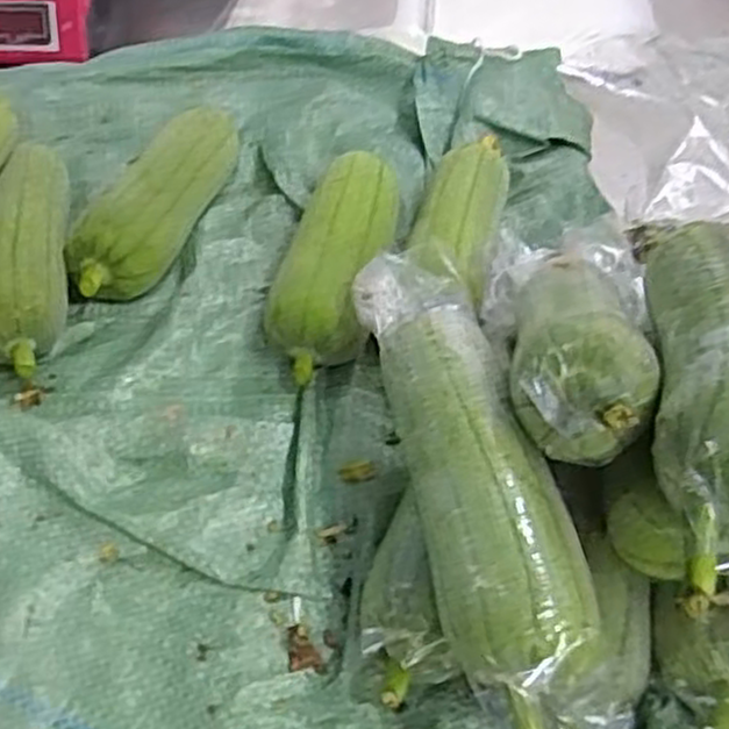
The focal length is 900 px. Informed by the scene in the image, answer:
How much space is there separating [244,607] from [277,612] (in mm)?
17

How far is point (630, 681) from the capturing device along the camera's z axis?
0.397 m

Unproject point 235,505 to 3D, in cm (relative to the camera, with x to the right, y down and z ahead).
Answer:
(-7.3, 8.0, 50.5)

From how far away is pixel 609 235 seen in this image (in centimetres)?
59.7

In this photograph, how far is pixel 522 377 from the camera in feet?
1.290

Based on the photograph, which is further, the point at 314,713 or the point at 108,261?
the point at 108,261

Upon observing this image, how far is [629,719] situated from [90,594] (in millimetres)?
271

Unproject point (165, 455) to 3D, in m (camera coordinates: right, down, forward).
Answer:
(-0.118, 0.054, 0.524)

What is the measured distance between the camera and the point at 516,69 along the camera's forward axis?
0.757m

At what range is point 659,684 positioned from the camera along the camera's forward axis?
0.420 meters

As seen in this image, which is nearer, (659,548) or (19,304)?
(659,548)

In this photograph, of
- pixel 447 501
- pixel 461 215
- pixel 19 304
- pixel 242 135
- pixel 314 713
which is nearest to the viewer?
pixel 447 501

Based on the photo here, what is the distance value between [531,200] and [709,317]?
0.320 metres

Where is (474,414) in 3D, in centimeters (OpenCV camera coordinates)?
(4.9, 2.2, 40.7)

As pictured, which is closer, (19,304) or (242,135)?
(19,304)

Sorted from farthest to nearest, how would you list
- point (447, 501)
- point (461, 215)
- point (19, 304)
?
1. point (461, 215)
2. point (19, 304)
3. point (447, 501)

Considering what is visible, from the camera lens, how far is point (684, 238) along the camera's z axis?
439mm

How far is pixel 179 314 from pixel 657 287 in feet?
1.004

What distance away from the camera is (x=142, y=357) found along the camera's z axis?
567 millimetres

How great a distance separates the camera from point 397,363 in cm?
45.4

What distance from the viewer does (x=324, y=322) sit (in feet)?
1.754

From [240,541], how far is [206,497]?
0.033 metres

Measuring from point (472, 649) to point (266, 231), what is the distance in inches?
15.07
